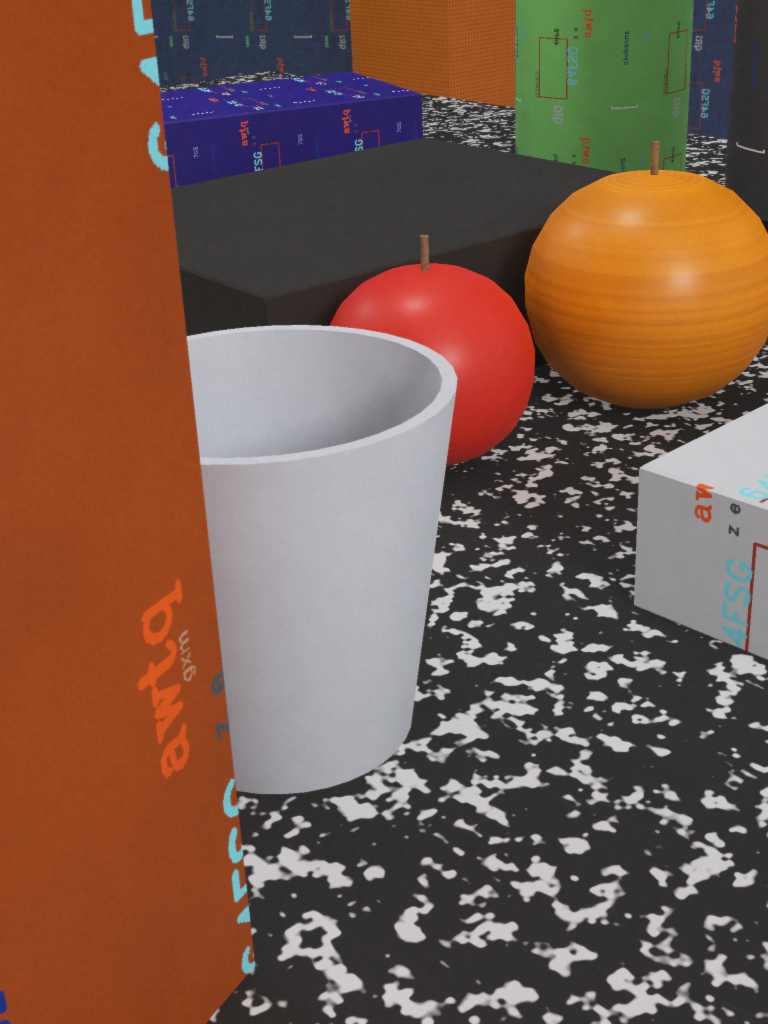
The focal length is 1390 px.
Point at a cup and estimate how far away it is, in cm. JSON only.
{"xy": [319, 539], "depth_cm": 25.2}
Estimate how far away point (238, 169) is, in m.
0.662
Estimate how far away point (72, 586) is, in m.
0.179
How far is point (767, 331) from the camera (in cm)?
44.8
